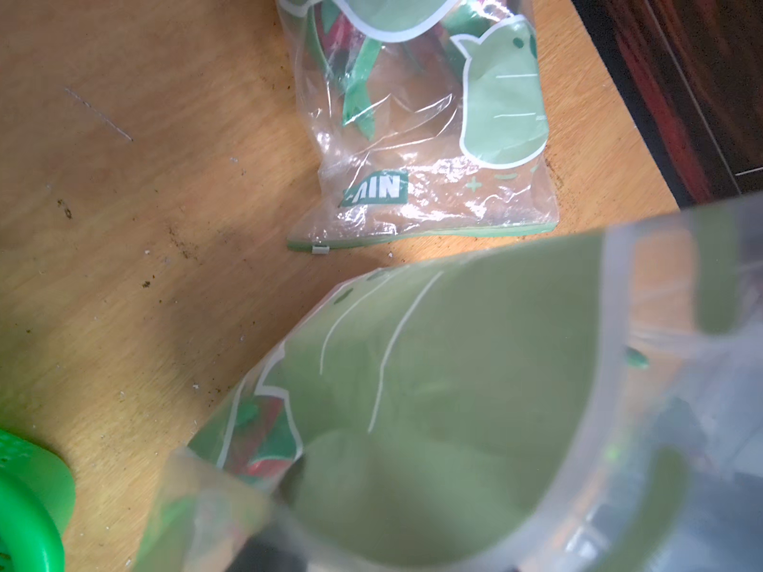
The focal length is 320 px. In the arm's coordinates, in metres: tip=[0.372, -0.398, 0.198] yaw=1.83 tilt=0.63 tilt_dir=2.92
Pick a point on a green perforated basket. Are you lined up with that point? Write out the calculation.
Green perforated basket: pixel (8, 519)
Going straight down, the gripper lands at: (294, 372)
Error right in the image: about -0.130 m
Error up in the image: about -0.037 m
Image right, in the arm's axes = (cos(yaw), sin(yaw)) = (cos(1.83), sin(1.83)) = (-0.256, 0.967)
Image up, in the arm's axes = (-sin(yaw), cos(yaw)) = (-0.967, -0.256)
Move = error right * image right + error up * image up = -0.130 * (-0.256, 0.967) + (-0.037) * (-0.967, -0.256) = (0.069, -0.116) m
New position = tip + move = (0.372, -0.398) + (0.069, -0.116) = (0.441, -0.514) m
Distance to move = sqrt(0.069^2 + (-0.116)^2) = 0.135 m
Lined up (within 0.02 m)? 0.135 >= 0.02, so no
